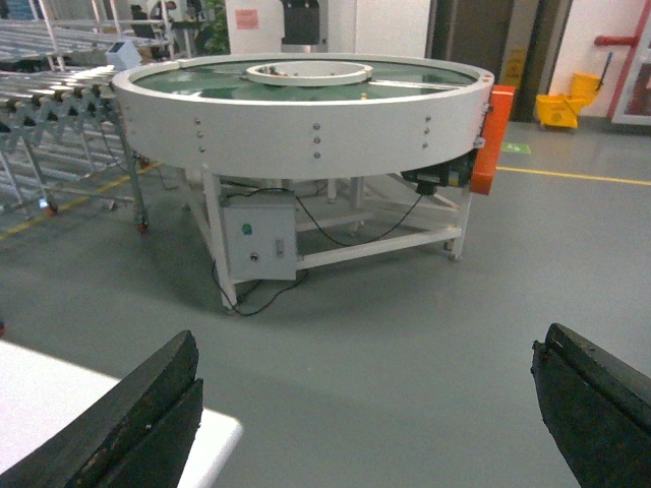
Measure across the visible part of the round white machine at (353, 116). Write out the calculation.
Actual span ≈ 137.3 cm
Opposite edges: (123, 116), (483, 116)
Apparent span = 483 - 123 = 360 px
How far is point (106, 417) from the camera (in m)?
0.072
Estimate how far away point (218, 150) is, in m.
1.340
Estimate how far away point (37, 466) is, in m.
0.067
